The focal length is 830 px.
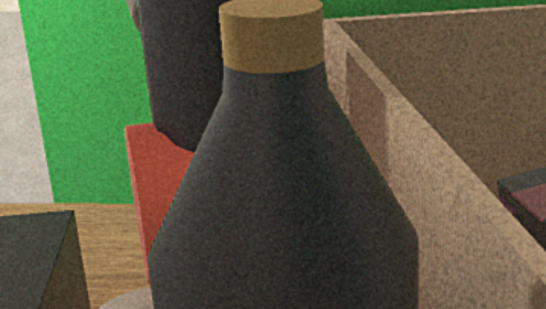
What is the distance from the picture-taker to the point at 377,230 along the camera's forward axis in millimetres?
248

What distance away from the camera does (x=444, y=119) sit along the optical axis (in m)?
0.66

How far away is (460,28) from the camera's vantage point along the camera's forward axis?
634 mm

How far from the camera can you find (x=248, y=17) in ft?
0.77
